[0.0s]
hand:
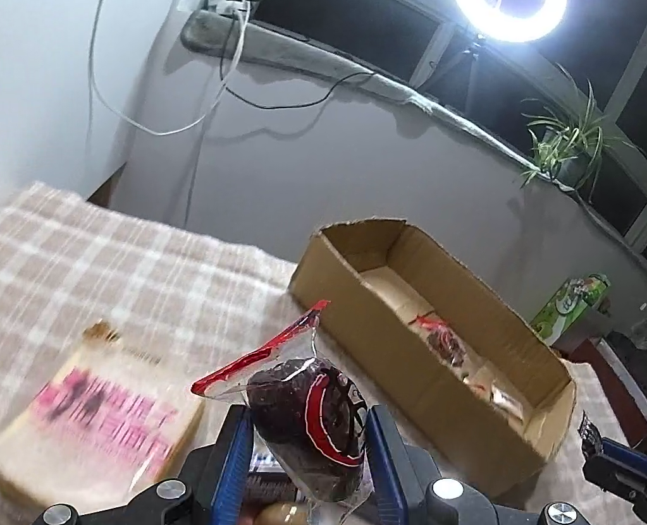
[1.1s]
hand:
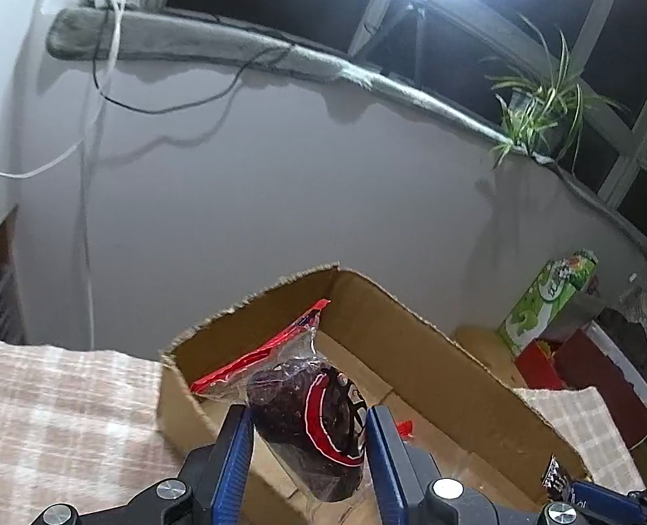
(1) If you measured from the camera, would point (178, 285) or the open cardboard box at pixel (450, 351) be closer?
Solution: open cardboard box at pixel (450, 351)
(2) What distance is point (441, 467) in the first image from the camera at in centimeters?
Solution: 25.0
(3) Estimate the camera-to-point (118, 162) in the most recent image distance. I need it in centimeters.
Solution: 52.7
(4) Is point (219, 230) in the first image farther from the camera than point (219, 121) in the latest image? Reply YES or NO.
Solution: YES
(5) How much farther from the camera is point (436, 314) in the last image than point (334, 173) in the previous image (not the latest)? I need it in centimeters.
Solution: 11.7
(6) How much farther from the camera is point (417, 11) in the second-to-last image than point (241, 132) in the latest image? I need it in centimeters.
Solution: 68.0
